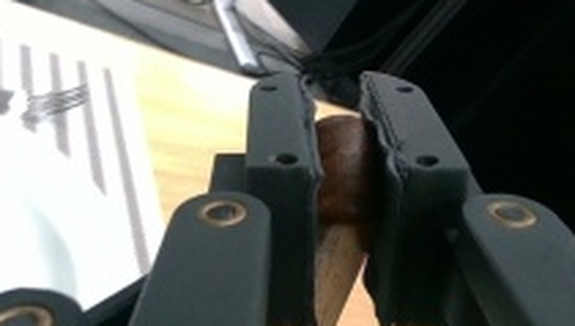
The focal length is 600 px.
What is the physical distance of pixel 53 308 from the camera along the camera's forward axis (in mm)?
61

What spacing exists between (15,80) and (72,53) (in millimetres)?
73

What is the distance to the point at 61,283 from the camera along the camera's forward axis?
31.8 cm

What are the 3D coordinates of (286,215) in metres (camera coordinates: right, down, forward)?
(0.000, 0.007, 0.084)

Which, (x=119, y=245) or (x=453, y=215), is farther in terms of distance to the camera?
(x=119, y=245)

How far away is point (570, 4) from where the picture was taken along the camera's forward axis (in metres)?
1.48

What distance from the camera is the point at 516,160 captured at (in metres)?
1.55

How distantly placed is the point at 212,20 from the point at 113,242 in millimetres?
1964

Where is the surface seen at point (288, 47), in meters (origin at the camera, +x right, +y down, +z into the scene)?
(0.006, -0.466, 2.386)

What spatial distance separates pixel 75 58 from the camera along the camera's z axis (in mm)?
496

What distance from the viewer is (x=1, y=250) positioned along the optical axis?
325 millimetres

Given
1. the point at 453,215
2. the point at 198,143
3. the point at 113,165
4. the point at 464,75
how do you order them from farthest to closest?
the point at 464,75 > the point at 198,143 > the point at 113,165 > the point at 453,215

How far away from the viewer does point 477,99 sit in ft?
5.46

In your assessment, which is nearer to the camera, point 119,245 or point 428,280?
point 428,280

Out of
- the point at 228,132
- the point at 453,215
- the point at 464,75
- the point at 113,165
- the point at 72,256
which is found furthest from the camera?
the point at 464,75

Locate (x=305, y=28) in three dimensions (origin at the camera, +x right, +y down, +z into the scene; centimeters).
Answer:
(6.6, -49.8, 218.2)

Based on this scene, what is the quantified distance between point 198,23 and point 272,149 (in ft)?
6.99

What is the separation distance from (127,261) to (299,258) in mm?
268

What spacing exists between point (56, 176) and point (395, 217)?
0.991ft

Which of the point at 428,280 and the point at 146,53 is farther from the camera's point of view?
the point at 146,53

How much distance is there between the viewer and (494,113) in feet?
5.31

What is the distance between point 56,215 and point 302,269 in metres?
0.28

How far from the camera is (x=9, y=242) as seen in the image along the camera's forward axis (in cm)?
32.9
